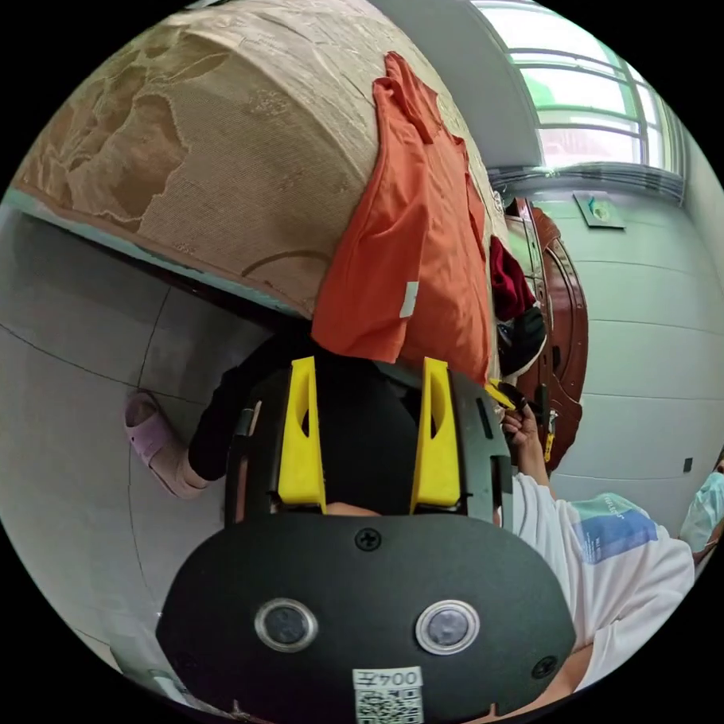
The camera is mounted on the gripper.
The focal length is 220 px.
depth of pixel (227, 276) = 22.7 centimetres
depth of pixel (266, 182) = 14.3 centimetres
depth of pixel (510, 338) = 106.1 centimetres
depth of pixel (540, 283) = 143.9 centimetres
